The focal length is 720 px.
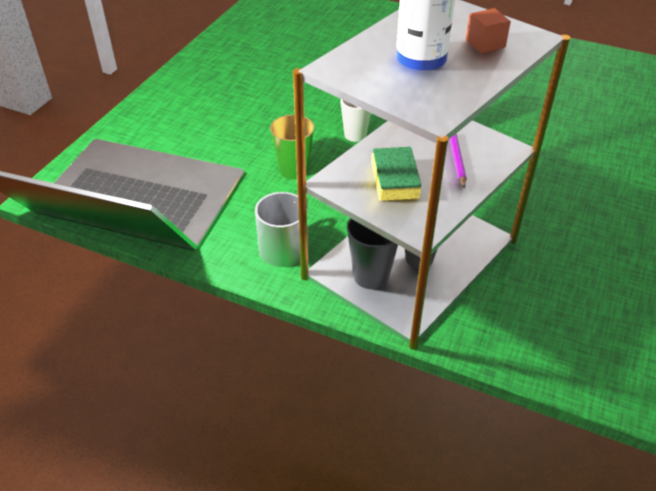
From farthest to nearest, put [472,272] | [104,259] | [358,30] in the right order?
[104,259] > [358,30] > [472,272]

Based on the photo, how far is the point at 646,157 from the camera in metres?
1.469

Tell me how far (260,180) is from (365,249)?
378mm

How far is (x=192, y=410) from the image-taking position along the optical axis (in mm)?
2039

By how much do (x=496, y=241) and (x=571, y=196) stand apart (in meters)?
0.216

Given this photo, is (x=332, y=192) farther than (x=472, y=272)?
No

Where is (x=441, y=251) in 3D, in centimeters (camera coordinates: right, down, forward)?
(19.9, 1.1, 126.1)

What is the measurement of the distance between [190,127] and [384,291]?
0.617m

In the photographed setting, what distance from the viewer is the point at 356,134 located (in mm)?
1492

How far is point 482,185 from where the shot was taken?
1086 mm

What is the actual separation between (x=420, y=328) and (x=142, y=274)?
4.873ft

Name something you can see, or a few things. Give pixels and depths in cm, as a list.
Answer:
- sponge (396, 173): 106.1 cm
- cup (354, 121): 146.4 cm
- mug (279, 238): 120.0 cm

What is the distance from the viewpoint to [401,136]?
117.3 centimetres

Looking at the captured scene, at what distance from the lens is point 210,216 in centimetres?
132.5

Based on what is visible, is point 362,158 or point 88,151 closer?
point 362,158

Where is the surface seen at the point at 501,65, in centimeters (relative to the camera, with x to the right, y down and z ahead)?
(23.2, -24.1, 95.9)

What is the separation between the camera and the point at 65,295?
92.19 inches

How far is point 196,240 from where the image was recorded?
128.0 cm
